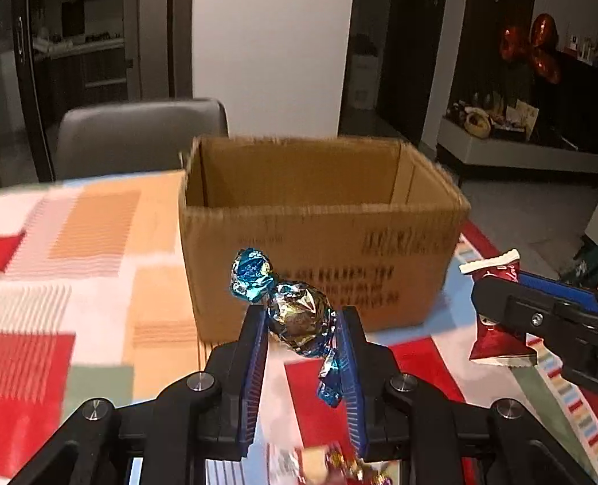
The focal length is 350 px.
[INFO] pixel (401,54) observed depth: 2.78 meters
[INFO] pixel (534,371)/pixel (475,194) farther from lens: pixel (475,194)
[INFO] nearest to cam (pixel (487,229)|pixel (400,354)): pixel (400,354)
